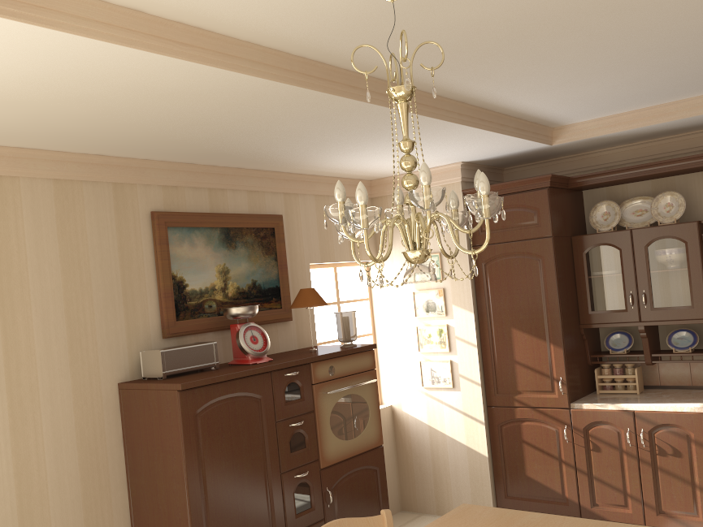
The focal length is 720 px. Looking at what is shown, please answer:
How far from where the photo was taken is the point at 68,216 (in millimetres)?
3553

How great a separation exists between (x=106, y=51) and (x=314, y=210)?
279 cm

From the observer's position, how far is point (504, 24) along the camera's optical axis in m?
2.58

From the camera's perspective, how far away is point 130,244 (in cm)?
380

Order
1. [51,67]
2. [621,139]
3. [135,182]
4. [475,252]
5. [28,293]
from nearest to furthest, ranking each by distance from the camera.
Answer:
1. [475,252]
2. [51,67]
3. [28,293]
4. [135,182]
5. [621,139]

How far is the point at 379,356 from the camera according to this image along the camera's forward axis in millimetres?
5473

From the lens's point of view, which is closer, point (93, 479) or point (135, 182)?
point (93, 479)

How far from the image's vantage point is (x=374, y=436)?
4.44 meters

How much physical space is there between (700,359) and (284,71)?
3445mm

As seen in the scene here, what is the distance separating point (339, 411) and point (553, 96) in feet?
6.97

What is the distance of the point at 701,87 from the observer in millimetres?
3817

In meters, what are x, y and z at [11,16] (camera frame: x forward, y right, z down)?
(1.92, -0.88, -0.64)

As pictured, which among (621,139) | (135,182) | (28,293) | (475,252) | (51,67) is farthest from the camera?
(621,139)

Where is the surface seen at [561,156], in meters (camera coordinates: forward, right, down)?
(5.09, 1.49, -0.76)

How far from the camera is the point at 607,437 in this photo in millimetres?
4426

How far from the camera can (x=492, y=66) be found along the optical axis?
3.08m

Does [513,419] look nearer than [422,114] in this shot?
No

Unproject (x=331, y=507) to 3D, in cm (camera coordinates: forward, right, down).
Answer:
(408, -12, 139)

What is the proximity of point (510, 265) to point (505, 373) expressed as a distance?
74 centimetres

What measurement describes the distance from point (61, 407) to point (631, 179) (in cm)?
361

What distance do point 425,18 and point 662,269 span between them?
279 centimetres

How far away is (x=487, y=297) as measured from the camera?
16.2 ft

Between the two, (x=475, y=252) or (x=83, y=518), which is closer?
(x=475, y=252)
